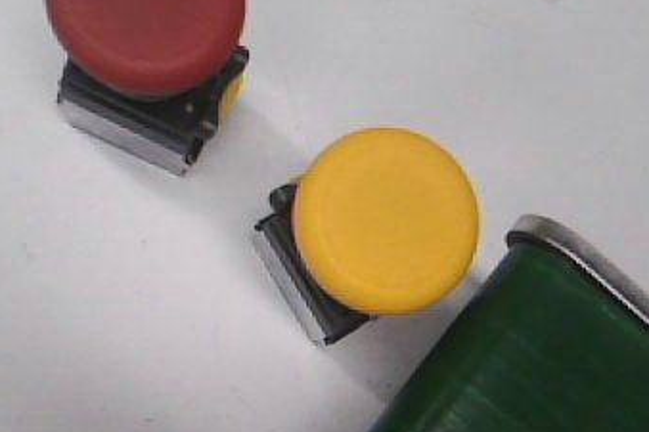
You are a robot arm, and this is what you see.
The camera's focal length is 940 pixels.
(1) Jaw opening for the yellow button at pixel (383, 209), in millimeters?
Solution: 38 mm.
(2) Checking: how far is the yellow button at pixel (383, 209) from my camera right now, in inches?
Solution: 8 in.
